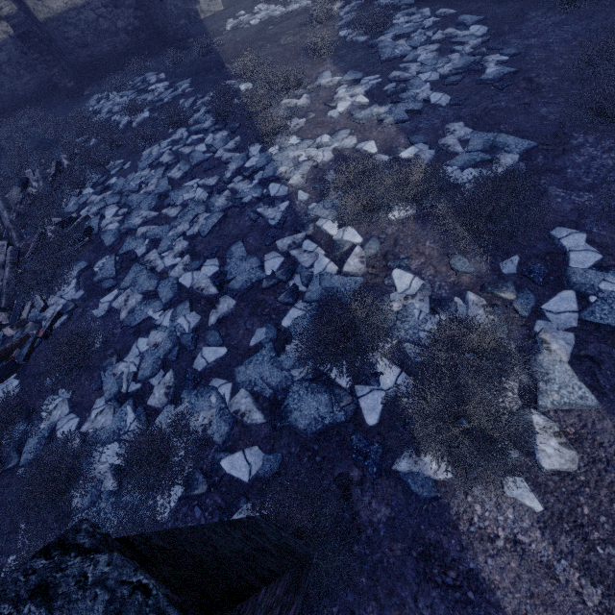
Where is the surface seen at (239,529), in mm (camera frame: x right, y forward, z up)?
(-500, 2270, -1642)

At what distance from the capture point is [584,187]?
4.08 metres

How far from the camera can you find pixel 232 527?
2.25 meters

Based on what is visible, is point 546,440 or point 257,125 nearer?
point 546,440

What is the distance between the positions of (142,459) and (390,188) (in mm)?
4569

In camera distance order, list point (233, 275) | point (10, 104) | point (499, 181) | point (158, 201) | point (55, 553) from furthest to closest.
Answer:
point (10, 104) → point (158, 201) → point (233, 275) → point (499, 181) → point (55, 553)

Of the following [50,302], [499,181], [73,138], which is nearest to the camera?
[499,181]

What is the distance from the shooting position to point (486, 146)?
15.9ft

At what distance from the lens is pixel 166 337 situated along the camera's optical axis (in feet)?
14.7

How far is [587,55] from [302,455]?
7.71m

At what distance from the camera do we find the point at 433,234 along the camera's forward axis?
14.2 ft

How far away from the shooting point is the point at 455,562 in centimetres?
250

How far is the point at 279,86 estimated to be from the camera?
25.3 ft

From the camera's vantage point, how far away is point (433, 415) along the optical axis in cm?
296

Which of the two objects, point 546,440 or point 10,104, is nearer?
point 546,440

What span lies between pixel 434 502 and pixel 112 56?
1878 centimetres

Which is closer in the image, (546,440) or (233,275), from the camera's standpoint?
(546,440)

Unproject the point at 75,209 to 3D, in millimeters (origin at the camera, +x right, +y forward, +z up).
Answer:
(-5595, 7414, 2375)

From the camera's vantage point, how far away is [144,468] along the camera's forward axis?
3.28 m

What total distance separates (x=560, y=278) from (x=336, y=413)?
9.79 ft

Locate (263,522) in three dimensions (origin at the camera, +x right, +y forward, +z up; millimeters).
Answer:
(-384, 2703, -1888)

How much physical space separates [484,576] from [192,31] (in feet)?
64.8

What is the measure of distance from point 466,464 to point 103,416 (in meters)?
4.27
